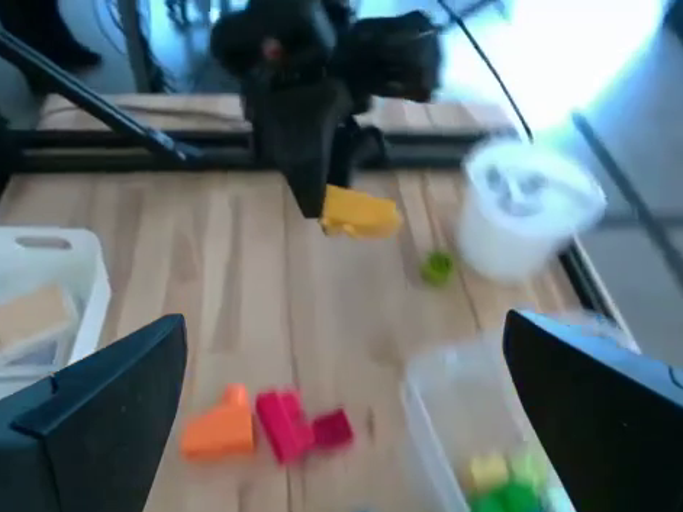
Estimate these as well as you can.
Prompt: Sliding a ruler held flat across the picture from its top edge downward, which of the yellow block near <361, 216> or the red block near <290, 435> does the ruler reach first?
Response: the yellow block

Prompt: Scanning the photo from top to bottom, which of the yellow block near <361, 216> or the red block near <290, 435> would you reach first?
Response: the yellow block

